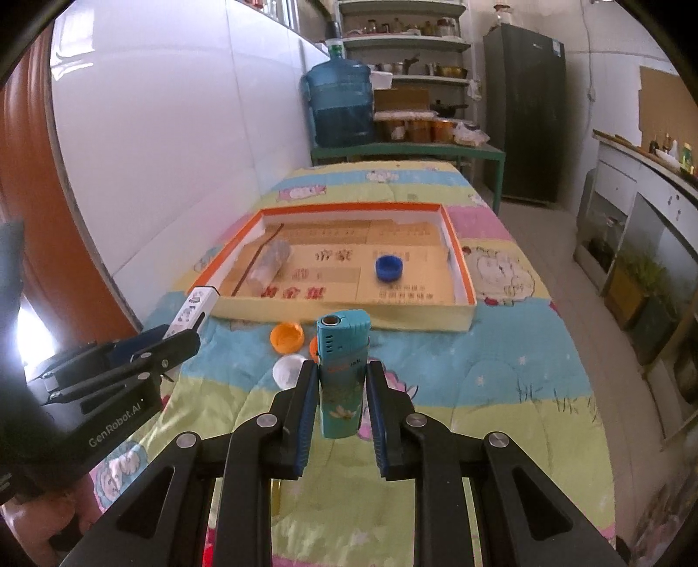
<question>Kindly provide the distance between the spot at (309,141) and the spot at (480,266). In centimeters, please. Round it. Return JSON.</question>
<answer>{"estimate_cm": 95}</answer>
<question>I'd like to know the distance between the spot at (284,353) and the spot at (528,171). In centimeters, please. Round it. Return JSON.</question>
<answer>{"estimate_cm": 223}</answer>
<question>How far off is the spot at (329,291) from the spot at (466,396) (centimeters)? Round it. Return JSON.</question>
<answer>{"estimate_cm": 18}</answer>
<question>Which lies at a shorter distance from the camera: the spot at (329,291) or the spot at (466,396)? Return JSON.</question>
<answer>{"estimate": "spot at (466,396)"}</answer>
<question>The spot at (480,266) and the spot at (309,141): which one is nearer to the camera? Return JSON.</question>
<answer>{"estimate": "spot at (480,266)"}</answer>
<question>quick check: the spot at (528,171) or the spot at (418,111) closer to cam? Return JSON.</question>
<answer>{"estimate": "spot at (418,111)"}</answer>
